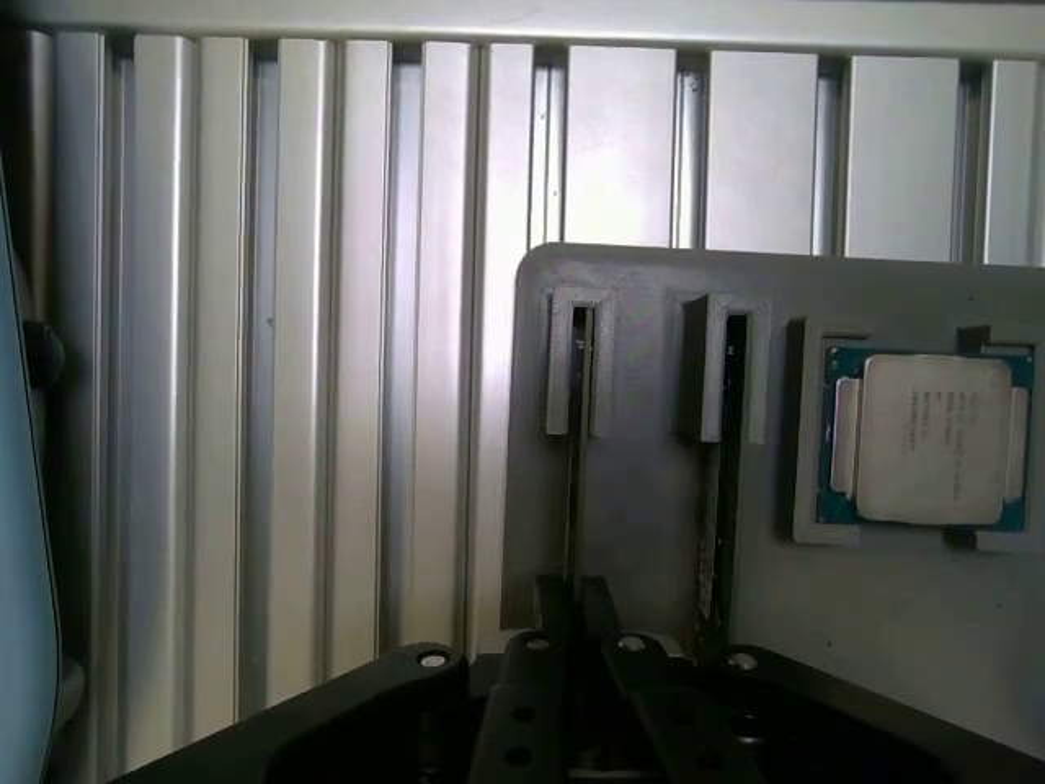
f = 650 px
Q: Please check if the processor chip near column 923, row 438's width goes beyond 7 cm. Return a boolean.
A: false
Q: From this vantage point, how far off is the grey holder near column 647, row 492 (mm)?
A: 172 mm
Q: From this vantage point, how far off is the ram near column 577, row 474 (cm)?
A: 17.1 cm
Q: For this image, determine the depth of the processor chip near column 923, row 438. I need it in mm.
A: 158 mm
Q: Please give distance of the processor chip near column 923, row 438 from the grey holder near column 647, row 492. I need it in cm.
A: 6.9 cm
